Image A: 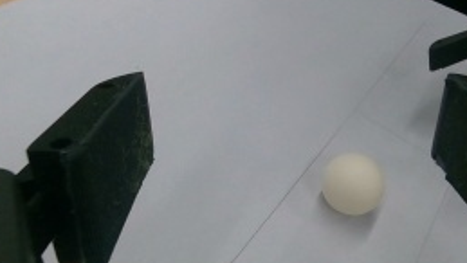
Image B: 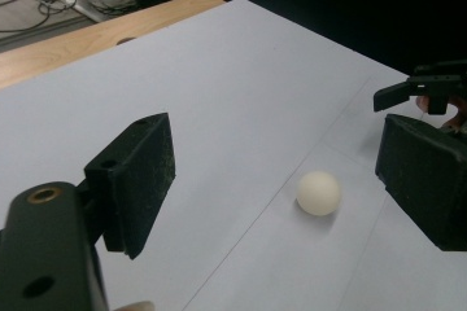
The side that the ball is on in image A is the right.
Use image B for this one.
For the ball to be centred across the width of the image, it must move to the left.
